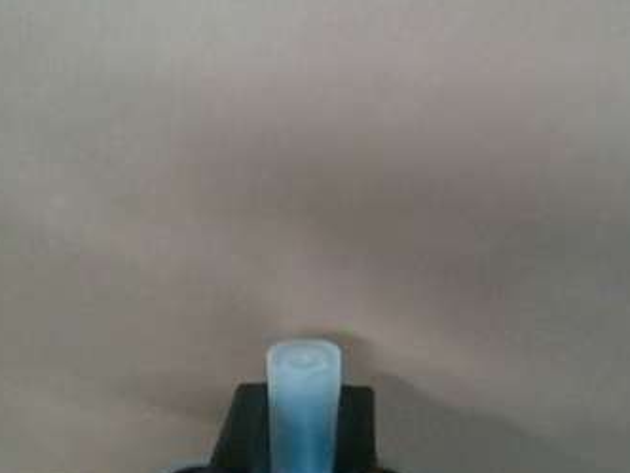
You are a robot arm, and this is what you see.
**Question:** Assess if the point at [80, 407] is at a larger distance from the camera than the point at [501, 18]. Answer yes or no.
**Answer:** Yes

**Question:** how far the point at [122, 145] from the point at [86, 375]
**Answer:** 57 millimeters

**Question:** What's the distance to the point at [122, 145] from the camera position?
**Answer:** 164 millimeters

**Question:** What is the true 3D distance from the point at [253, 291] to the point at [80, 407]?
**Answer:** 53 millimeters

